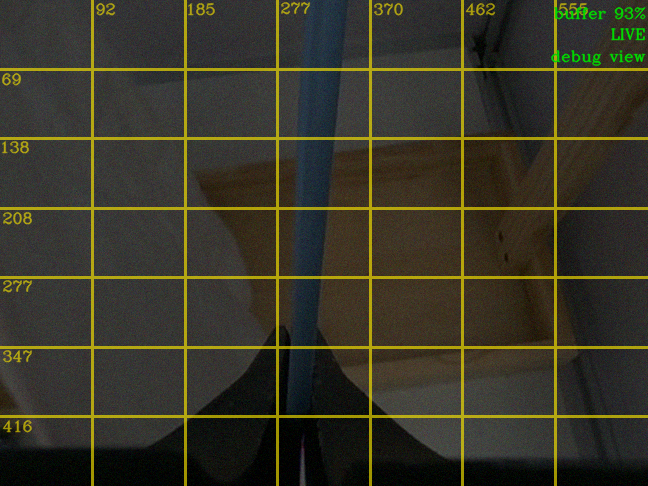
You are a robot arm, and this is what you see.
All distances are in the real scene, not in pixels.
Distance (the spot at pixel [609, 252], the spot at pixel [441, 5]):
35.8 cm
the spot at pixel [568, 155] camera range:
42.0 cm
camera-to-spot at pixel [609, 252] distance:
53.2 cm
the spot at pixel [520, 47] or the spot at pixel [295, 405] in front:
the spot at pixel [295, 405]
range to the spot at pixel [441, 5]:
70.8 cm
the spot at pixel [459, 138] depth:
61.3 cm
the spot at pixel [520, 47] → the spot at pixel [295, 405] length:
68.7 cm
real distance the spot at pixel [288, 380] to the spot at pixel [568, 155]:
37.2 cm
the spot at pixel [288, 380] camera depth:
10.4 cm
